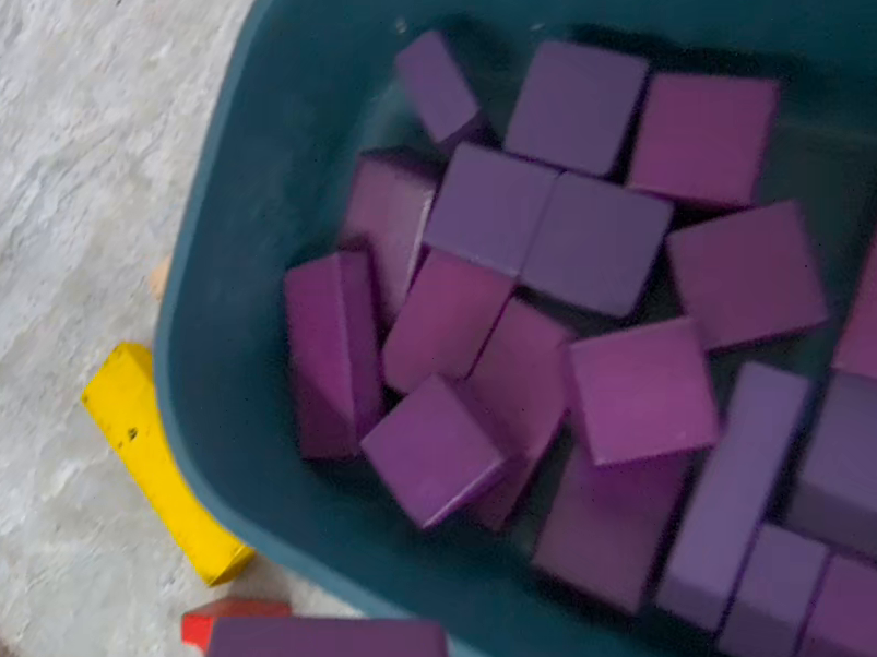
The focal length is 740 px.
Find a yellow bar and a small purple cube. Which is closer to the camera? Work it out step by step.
Yellow bar: at (121, 387), depth ≈ 26.3 cm
Small purple cube: at (580, 93), depth ≈ 19.3 cm
Depths: 19.3 < 26.3
Closer: small purple cube
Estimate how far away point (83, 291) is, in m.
0.293
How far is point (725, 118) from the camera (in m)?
0.172
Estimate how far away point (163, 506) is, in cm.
25.2
